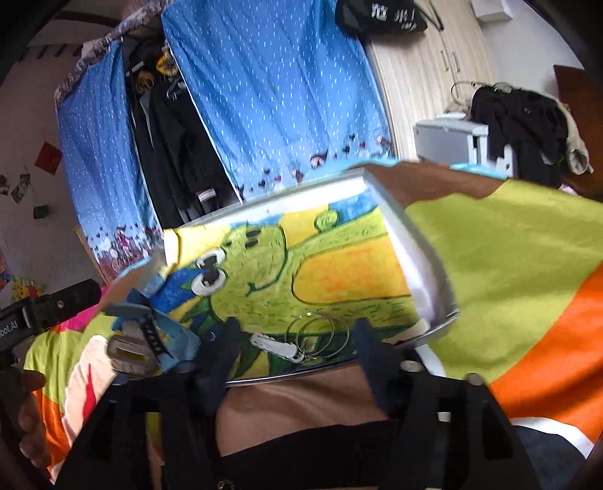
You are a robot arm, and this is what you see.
[request] Point to a grey box.
[reply] [448, 143]
[request] Is the spot at [144, 277] nearer than 70 cm to the camera or not?
[reply] Yep.
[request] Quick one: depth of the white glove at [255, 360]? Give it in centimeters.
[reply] No white glove visible.
